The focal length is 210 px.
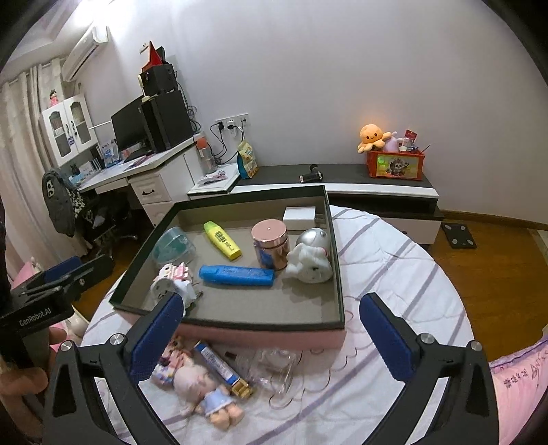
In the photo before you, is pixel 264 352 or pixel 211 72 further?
pixel 211 72

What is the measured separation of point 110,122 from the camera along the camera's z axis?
1433 mm

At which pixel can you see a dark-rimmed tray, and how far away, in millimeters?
(337,260), 197 millimeters

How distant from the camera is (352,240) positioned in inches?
11.25

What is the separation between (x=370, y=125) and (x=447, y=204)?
0.871 m

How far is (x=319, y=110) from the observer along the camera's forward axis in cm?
106.7

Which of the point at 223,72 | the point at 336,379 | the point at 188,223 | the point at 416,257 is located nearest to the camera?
the point at 336,379

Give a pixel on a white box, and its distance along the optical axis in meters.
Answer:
(299,215), 0.320 meters

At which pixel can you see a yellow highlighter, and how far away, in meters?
(221, 239), 0.321 meters

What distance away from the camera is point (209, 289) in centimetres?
26.8

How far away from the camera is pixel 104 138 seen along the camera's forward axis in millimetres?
1556

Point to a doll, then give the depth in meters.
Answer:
[205,386], 0.150 meters

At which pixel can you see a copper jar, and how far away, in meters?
(270,248), 0.252 meters

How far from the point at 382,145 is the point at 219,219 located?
0.964m

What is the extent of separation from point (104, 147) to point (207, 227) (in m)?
2.261

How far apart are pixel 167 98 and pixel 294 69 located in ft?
2.560

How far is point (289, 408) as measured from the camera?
0.142 metres

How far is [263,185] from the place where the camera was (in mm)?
1164

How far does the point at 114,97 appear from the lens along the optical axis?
122.7cm

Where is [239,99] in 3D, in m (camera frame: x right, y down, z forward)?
(-0.188, -0.851, 1.128)

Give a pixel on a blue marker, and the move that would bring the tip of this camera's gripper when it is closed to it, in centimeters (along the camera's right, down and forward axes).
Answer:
(236,274), offset (-4.3, 1.4, 13.1)

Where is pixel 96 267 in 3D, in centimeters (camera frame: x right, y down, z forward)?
(-13.3, 2.5, 12.0)

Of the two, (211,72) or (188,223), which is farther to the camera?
(211,72)
